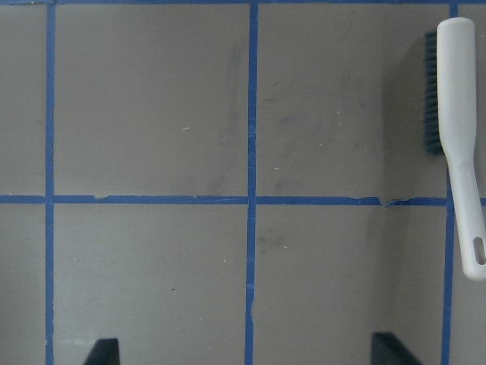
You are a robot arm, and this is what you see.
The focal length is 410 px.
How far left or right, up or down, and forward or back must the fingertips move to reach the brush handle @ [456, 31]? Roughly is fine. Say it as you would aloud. two hundred forty-three millimetres to the right, two hundred one millimetres up, two hundred ninety-nine millimetres forward
